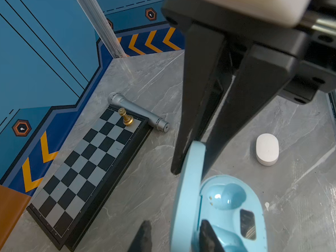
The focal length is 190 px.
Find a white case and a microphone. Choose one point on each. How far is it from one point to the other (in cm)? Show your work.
White case: at (267, 149), depth ≈ 37.1 cm
Microphone: at (137, 111), depth ≈ 52.3 cm
Gap across the image ≈ 29.5 cm
Depth gap = 52.3 - 37.1 = 15.2 cm
Straight-line distance = sqrt(gap across the image^2 + depth gap^2) = sqrt(29.5^2 + 15.2^2) = 33.2 cm
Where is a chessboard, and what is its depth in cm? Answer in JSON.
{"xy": [89, 173], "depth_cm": 45.4}
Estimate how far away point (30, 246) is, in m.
0.436
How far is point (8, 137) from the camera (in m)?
0.494
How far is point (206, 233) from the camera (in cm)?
8.1
